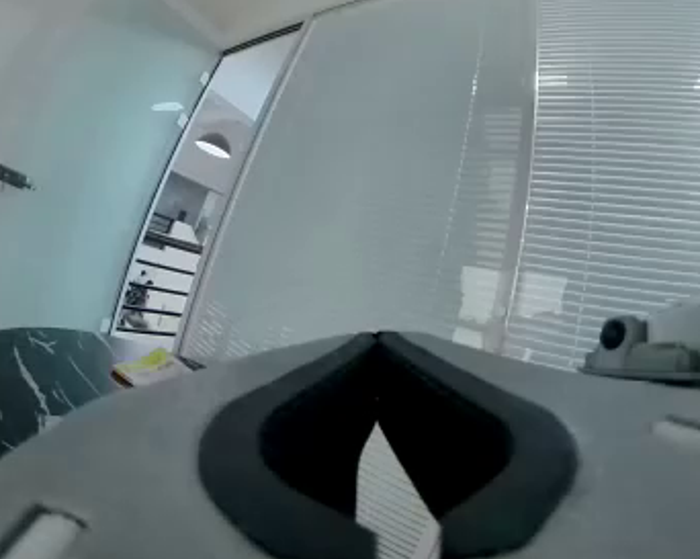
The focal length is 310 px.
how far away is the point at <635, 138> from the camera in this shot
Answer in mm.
~518 mm
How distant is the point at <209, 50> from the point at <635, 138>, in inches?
~97.8 in
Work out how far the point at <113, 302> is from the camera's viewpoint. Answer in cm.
~182.3 cm
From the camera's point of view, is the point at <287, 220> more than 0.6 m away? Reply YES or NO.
YES
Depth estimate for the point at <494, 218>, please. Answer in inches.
~28.2 in
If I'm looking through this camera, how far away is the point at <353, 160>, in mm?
~974 mm
